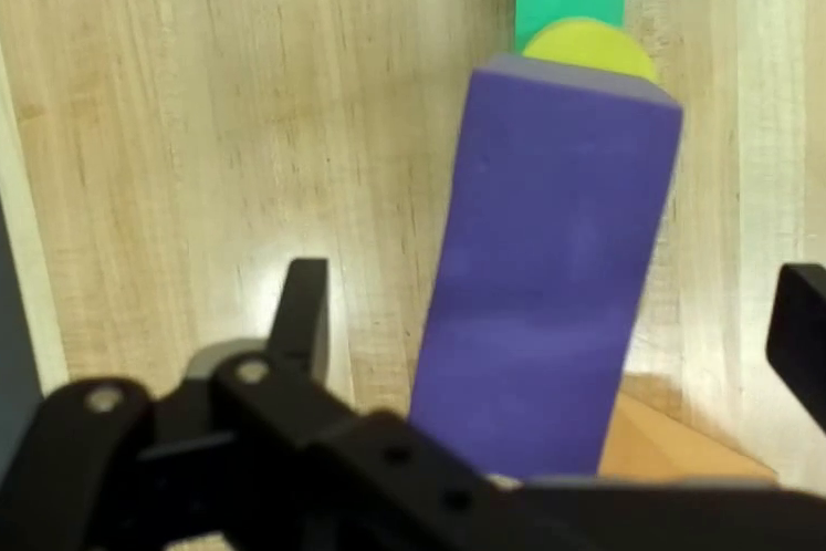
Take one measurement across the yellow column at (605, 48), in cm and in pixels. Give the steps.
Real size ≈ 3.0 cm
Edges: (536, 33), (649, 58)
Size in pixels = √((649 − 536)² + (58 − 33)²) = 116 px
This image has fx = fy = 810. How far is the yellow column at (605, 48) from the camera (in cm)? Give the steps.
Depth = focal length × real size ÷ size in pixels = 810 × 3.0 ÷ 116 = 20.9 cm
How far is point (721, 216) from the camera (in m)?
0.361
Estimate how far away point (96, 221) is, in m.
0.420
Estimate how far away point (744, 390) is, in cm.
37.8
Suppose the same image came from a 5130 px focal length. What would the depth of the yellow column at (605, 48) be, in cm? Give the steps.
Depth = focal length × real size ÷ size in pixels = 5130 × 3.0 ÷ 116 = 132.7 cm
